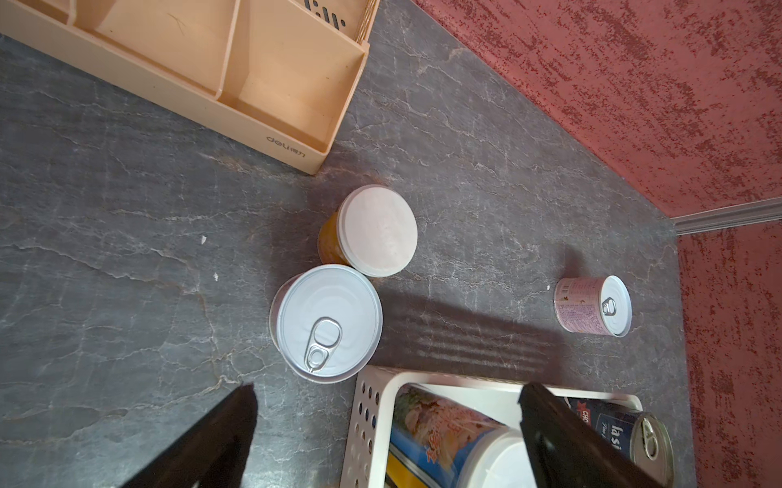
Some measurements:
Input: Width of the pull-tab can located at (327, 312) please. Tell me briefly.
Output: Something like 0.076m.
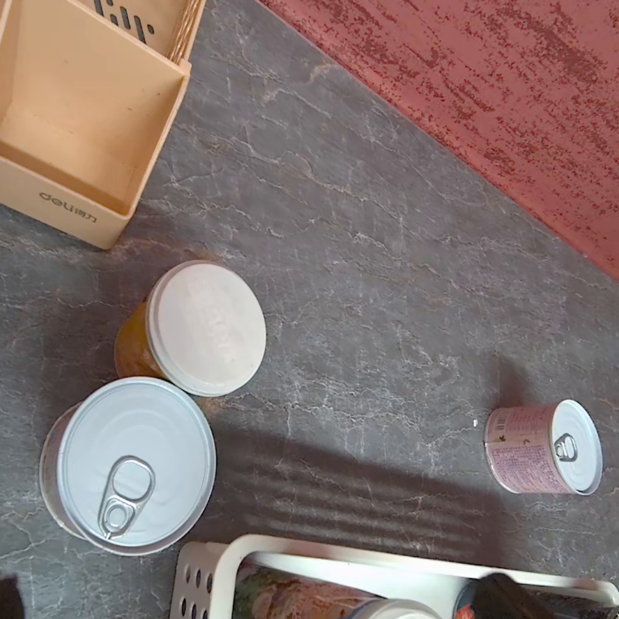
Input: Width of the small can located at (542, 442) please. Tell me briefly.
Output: Something like 0.097m.
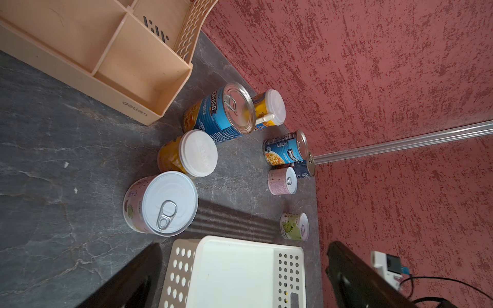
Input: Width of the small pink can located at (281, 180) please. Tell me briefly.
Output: Something like 0.090m.
